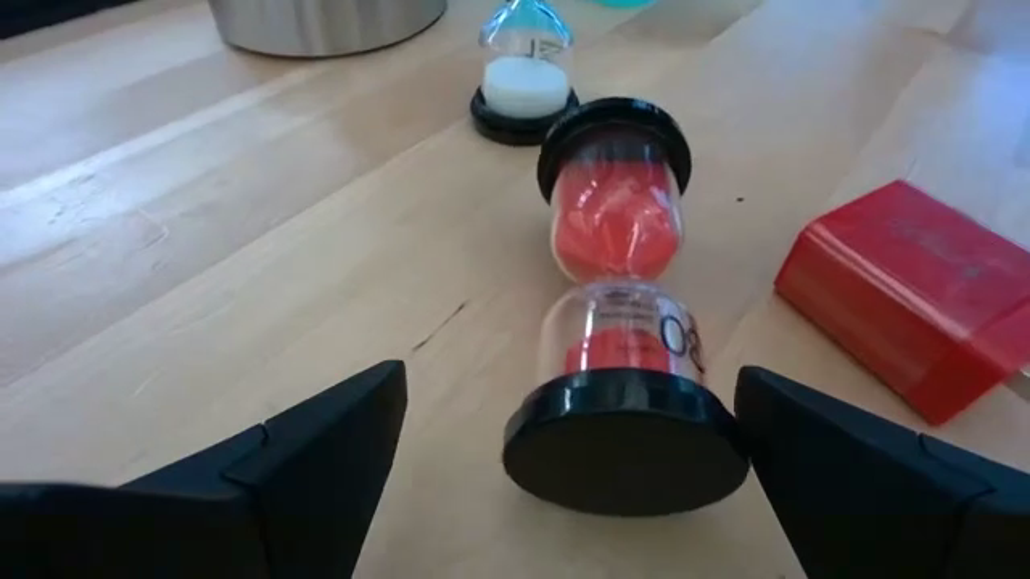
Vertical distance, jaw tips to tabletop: 2.5 cm
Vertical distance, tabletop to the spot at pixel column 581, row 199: 3.0 cm
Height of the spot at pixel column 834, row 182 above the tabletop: 0.0 cm
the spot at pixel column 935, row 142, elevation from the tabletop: 0.0 cm
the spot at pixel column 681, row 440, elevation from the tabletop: 3.6 cm
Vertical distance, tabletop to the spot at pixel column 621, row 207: 3.2 cm
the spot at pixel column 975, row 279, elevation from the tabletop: 2.7 cm
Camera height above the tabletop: 12.1 cm
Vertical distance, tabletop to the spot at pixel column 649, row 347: 3.8 cm
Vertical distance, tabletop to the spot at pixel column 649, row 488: 1.8 cm
